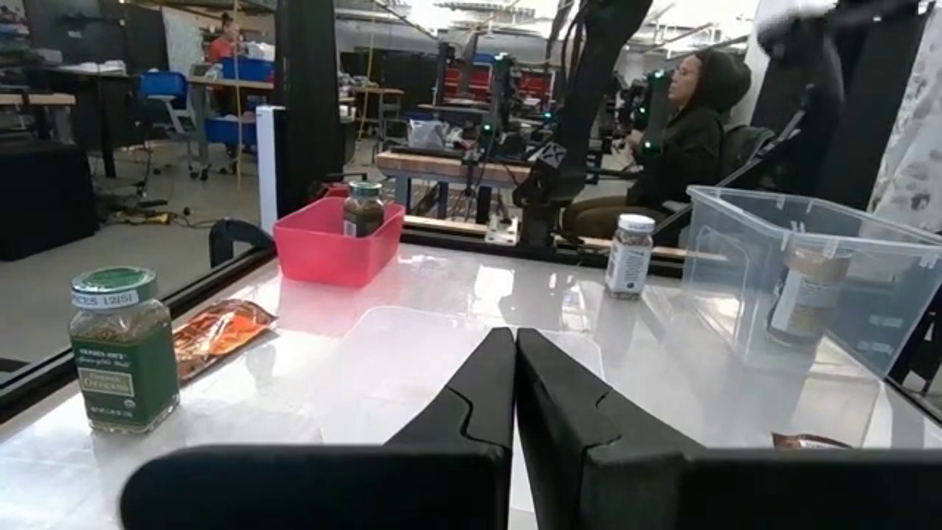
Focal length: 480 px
What's the overall length of the green-lidded jar seen at (119, 329)?
a. 54 mm
b. 113 mm
-> b.
What's the straight distance from the pink bin seen at (331, 258) over to the green lid seen at (112, 287)?
a. 296 mm
b. 1340 mm
c. 2849 mm
d. 630 mm
-> a.
Which is further into the scene, the green-lidded jar seen at (119, 329) or the pink bin?
a. the pink bin
b. the green-lidded jar
-> a.
distance camera the green lid seen at (112, 287)
a. 135 mm
b. 290 mm
-> b.
